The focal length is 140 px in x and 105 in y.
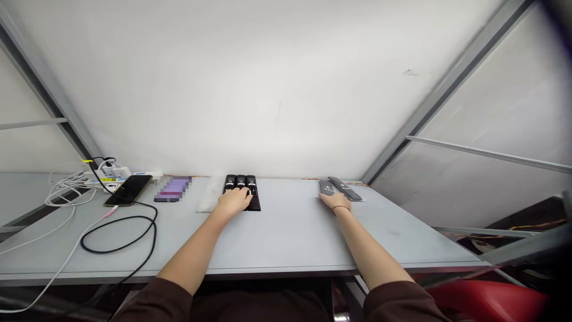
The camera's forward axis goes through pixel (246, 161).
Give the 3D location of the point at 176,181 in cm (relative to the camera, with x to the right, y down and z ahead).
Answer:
(-27.9, 10.3, 56.1)

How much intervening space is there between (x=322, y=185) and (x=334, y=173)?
0.473 ft

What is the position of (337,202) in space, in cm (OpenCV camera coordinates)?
(27.1, 16.3, 42.2)

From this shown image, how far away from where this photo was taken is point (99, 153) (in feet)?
1.708

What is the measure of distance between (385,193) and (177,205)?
896 millimetres

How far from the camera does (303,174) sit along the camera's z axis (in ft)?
2.113

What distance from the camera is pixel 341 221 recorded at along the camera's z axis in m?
0.375

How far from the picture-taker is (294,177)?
2.103 ft

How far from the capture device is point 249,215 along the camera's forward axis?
0.438 m

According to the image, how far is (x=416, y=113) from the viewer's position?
48.9 cm

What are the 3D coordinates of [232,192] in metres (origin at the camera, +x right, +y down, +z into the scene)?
(-0.038, 0.108, 0.368)

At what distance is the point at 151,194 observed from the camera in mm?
466

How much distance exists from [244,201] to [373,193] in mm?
547

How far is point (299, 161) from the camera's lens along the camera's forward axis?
2.070 ft

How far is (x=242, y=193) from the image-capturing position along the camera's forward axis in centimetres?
37.7
